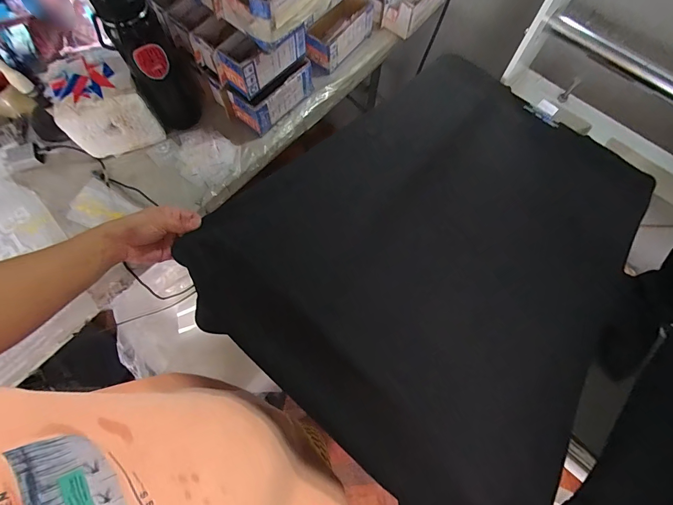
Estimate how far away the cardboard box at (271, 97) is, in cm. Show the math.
Edge pixels: (234, 114), (313, 84)
Physical size ≈ 16.5 cm
Size in pixels = sqrt((313 - 234)^2 + (114 - 84)^2) = 85 px
Focal length ≈ 350 px
Distance = focal length * physical size / size in pixels = 350 * 16.5 / 85 = 67.9 cm
